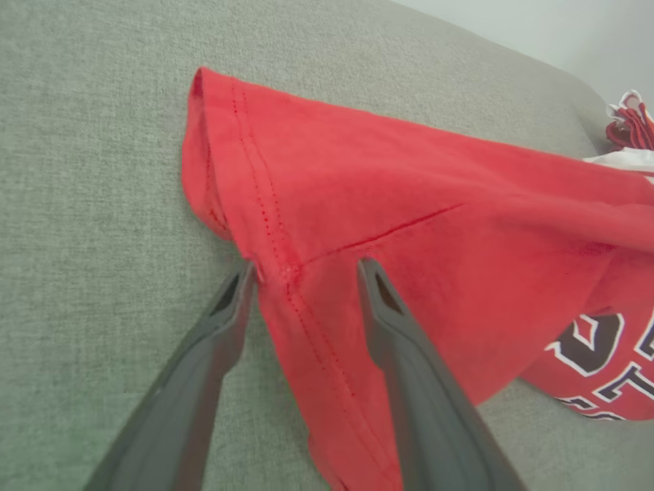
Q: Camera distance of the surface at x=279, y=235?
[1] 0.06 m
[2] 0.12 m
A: [2]
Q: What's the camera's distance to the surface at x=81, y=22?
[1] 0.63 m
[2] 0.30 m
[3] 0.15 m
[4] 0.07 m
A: [3]
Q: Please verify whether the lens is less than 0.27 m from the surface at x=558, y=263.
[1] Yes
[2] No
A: [1]
